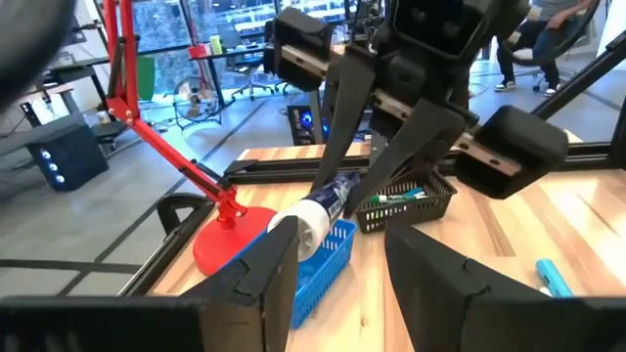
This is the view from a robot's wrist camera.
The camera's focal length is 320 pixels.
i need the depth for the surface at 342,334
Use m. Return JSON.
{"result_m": 0.339}
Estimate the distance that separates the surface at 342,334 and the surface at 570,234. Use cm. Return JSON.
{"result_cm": 33.4}
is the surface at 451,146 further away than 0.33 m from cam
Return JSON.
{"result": false}
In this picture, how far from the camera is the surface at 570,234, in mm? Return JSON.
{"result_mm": 417}
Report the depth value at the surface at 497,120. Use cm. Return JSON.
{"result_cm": 17.4}
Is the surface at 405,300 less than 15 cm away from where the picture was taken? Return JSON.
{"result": true}
